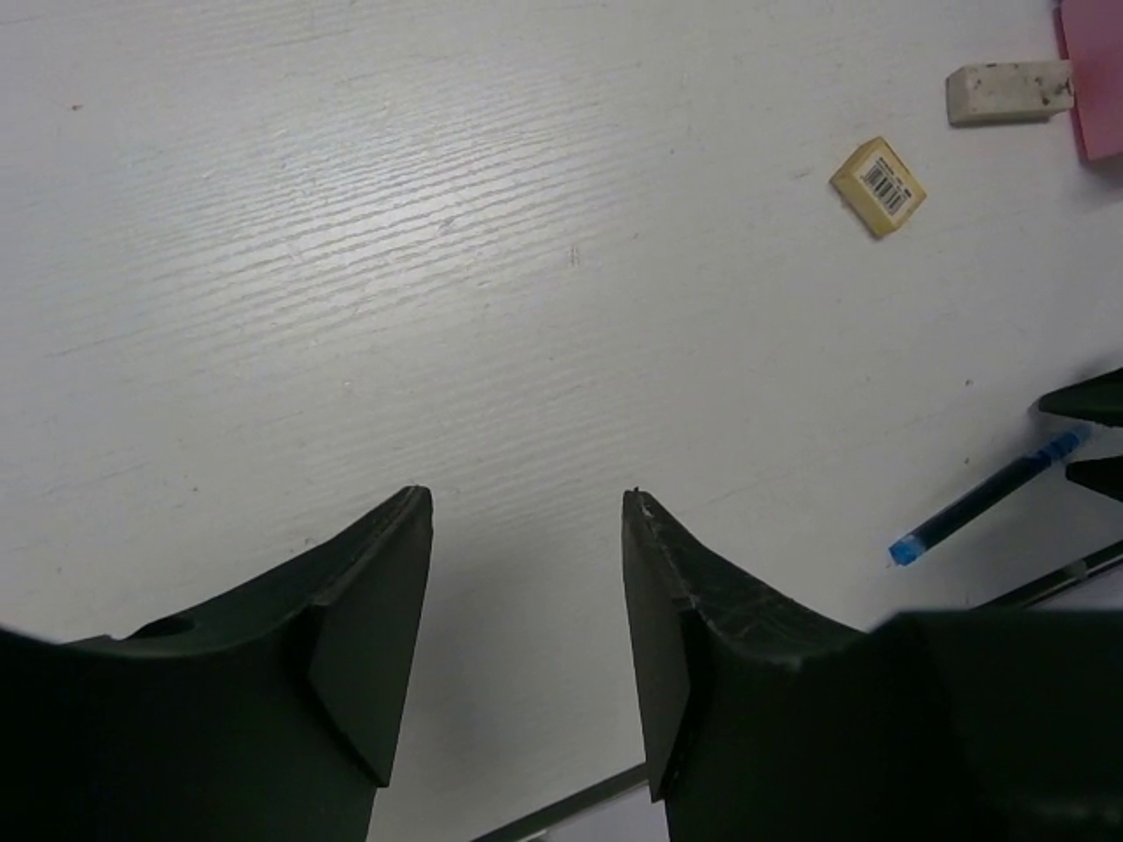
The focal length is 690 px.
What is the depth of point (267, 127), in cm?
23.4
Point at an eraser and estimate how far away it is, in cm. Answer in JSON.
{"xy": [874, 183], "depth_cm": 27.4}
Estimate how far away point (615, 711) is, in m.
0.277
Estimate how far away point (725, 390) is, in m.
0.279
